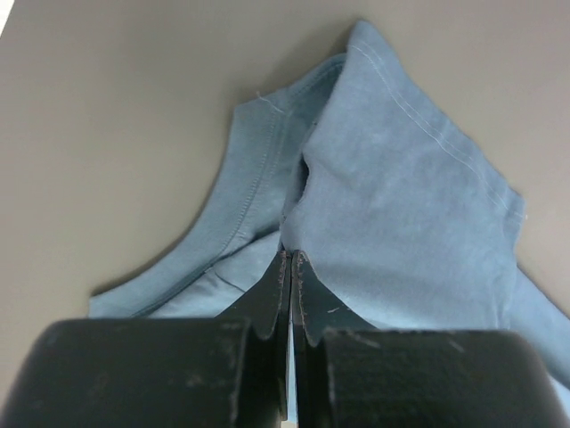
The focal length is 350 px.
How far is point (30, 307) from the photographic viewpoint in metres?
0.226

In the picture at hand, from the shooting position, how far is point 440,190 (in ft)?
0.804

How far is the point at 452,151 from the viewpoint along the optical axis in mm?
237

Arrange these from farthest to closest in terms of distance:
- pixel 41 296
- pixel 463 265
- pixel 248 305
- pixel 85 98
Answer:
1. pixel 463 265
2. pixel 41 296
3. pixel 85 98
4. pixel 248 305

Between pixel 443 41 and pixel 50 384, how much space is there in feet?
0.778

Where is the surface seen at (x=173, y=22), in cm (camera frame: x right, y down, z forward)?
(-5.8, -9.6, 17.3)

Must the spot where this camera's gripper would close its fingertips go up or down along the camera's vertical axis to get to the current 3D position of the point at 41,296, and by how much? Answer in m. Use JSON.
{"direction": "down", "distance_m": 0.034}

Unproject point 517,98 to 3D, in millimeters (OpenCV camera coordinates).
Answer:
(153, -78, 231)

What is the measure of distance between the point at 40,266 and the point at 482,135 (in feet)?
0.991

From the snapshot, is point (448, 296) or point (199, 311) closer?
point (199, 311)

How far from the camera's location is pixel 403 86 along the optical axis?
0.209 meters

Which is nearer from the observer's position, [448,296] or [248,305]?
[248,305]

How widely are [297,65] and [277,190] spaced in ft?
0.241

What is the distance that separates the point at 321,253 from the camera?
22.8 centimetres

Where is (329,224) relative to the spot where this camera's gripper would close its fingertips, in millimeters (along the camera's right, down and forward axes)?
(25, -13, 76)

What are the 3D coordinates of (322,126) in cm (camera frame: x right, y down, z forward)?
(1.9, -5.1, 19.9)

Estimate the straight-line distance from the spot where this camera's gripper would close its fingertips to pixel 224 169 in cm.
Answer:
8.6

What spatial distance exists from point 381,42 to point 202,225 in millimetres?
151

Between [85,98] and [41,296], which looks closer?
[85,98]

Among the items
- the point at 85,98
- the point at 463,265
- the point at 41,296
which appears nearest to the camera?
the point at 85,98

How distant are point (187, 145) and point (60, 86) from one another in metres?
0.068

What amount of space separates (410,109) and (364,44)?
0.052 metres

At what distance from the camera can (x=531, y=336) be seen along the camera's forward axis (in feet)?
1.104

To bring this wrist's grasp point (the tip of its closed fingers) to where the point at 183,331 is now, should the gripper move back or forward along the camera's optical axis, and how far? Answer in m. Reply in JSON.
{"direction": "back", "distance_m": 0.116}

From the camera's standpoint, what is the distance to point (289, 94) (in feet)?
0.632

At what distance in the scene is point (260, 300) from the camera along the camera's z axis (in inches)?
3.61

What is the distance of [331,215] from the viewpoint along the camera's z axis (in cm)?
22.4
